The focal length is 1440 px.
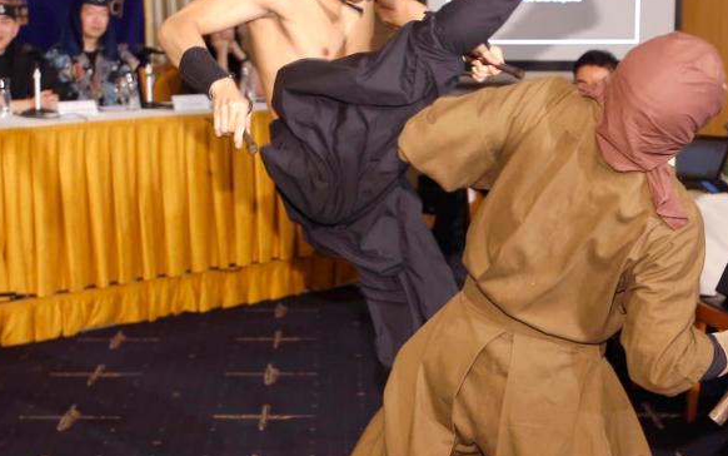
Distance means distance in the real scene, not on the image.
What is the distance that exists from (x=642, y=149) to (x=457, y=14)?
2.15 ft

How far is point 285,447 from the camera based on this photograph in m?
4.58

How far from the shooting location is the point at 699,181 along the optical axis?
17.4ft

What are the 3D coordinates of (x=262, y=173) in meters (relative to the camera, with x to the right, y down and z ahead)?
(-0.45, -0.24, 6.51)

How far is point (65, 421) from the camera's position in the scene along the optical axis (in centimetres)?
486

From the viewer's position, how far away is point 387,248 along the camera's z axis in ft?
10.4

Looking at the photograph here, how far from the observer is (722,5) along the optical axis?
10119 millimetres

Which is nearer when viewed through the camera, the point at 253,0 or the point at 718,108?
the point at 718,108

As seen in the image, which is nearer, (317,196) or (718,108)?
(718,108)

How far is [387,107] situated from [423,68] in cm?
12

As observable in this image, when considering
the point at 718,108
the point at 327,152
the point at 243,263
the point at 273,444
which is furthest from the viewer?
the point at 243,263

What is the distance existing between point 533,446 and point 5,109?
13.1 feet

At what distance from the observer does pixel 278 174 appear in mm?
3017

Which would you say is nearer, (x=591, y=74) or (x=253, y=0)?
(x=253, y=0)

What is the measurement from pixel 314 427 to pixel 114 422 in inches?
26.1

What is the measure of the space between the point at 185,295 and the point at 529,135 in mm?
4224

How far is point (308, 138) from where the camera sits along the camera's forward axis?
2964mm

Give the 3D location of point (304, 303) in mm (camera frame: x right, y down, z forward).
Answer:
(-270, 348, 6642)

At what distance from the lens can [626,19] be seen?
839 cm

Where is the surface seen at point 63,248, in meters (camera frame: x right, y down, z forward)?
(-1.20, 0.09, 5.89)

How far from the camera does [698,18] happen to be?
1025 cm

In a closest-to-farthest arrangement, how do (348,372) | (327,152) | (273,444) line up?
(327,152) < (273,444) < (348,372)

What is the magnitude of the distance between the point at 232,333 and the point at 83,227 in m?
0.74
